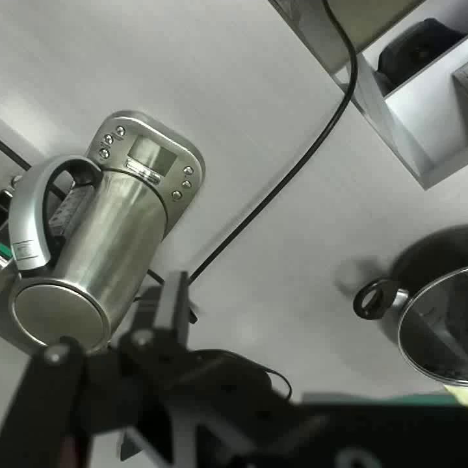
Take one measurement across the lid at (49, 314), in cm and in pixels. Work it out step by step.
Actual size ≈ 11.4 cm
Edges: (12, 310), (103, 321)
Size in the image = √((103 - 12)² + (321 - 310)²) = 92 px
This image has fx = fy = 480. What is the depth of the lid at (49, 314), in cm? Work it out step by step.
Distance = focal length · actual size / size in the image = 480 · 11.4 / 92 = 59.5 cm
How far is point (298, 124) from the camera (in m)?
0.670
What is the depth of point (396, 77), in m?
1.264
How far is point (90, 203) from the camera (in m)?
0.669
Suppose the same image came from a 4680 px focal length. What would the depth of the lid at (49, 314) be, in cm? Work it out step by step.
Distance = focal length · actual size / size in the image = 4680 · 11.4 / 92 = 579.9 cm
